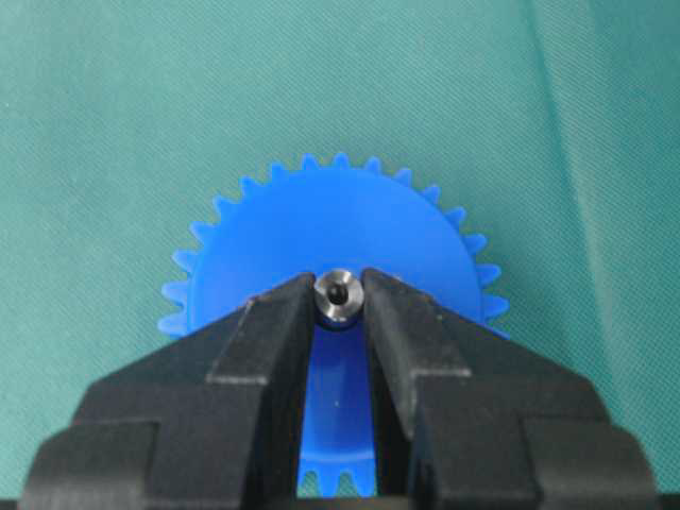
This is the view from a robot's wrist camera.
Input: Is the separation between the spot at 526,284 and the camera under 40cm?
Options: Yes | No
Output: Yes
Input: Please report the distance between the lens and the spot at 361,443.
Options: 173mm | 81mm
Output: 173mm
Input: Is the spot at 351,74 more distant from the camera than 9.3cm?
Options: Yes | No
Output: Yes
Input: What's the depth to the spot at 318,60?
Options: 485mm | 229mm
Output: 229mm
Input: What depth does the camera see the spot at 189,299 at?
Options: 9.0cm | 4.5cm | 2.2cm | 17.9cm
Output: 17.9cm
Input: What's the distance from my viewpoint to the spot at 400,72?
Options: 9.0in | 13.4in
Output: 9.0in
